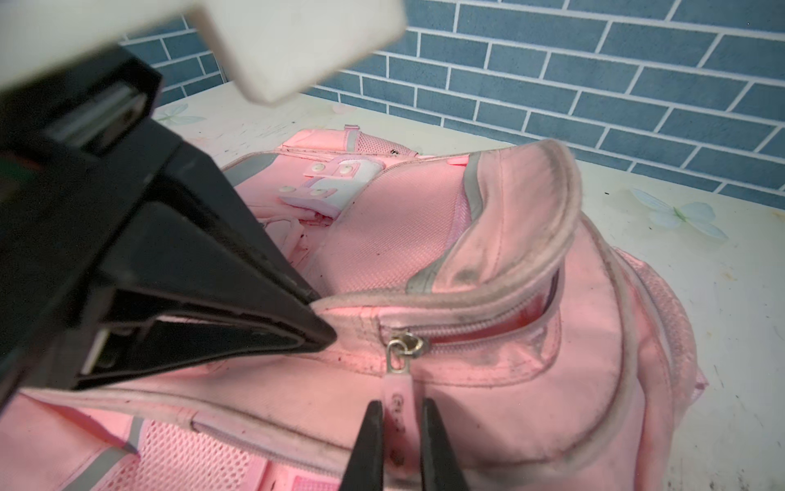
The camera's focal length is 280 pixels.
Query: Along the approach vector, what's the offset from the TCP to the bag at 454,253 (cm)? Leave out the unit.
Result: 2.7
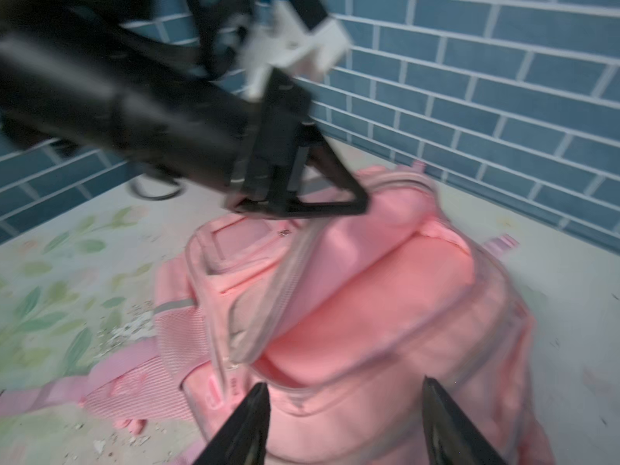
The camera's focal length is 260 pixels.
Query: Along the approach vector, what's the offset from the TCP to the backpack at 409,289 (cm)? Leave out the unit.
Result: 13.3
